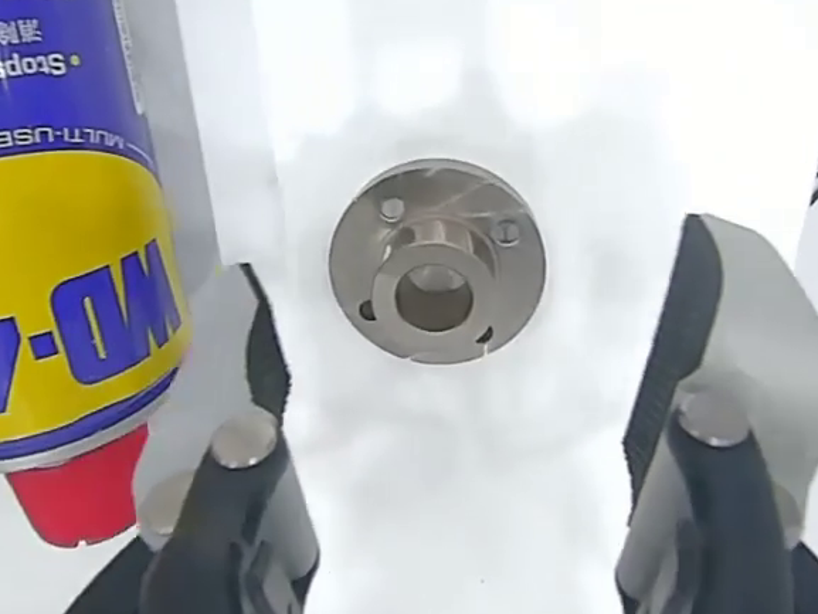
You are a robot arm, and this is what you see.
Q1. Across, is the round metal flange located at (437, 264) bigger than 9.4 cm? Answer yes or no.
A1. no

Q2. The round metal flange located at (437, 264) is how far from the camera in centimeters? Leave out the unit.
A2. 17.1

